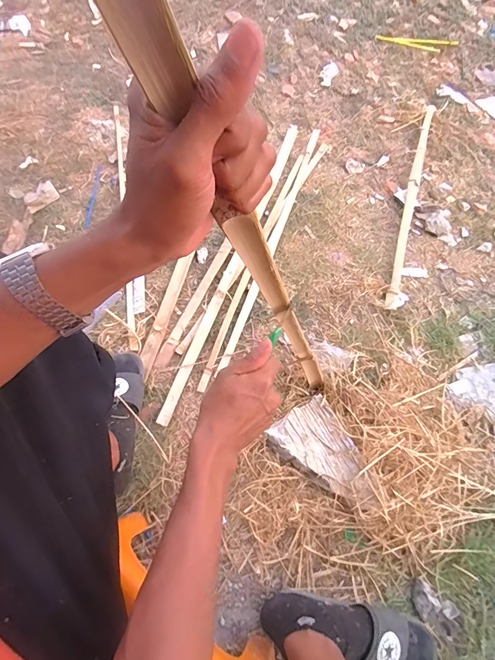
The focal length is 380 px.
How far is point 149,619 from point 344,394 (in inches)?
20.76

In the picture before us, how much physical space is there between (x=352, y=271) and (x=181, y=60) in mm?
840

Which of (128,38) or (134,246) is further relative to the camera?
(134,246)

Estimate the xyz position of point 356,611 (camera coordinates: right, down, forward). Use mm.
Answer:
(163, 420, 561)

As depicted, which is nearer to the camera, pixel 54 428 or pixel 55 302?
pixel 55 302

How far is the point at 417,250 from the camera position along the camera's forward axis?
99.3cm

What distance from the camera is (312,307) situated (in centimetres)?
88.4

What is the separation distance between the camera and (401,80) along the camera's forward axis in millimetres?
1296

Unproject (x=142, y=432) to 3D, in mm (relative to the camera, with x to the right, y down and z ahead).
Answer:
(-201, 197, 726)

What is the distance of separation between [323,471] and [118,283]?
55.5 cm

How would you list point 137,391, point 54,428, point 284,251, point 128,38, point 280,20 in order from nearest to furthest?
point 128,38 → point 54,428 → point 137,391 → point 284,251 → point 280,20

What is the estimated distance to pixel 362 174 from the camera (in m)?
1.101

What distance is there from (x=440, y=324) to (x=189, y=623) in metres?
0.809

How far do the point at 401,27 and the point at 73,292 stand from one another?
176.3cm

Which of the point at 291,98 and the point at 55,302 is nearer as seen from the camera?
the point at 55,302

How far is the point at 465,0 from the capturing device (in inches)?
58.05

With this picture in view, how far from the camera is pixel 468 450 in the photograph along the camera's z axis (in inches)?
28.54

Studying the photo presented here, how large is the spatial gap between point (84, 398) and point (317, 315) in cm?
61.3

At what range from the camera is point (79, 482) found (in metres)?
0.359

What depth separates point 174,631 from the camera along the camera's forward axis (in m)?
0.275

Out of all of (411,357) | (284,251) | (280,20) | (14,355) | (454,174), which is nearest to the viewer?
(14,355)

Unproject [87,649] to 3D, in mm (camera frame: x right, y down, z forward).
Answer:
(-137, 273, 324)

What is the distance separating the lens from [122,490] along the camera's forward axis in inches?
26.06
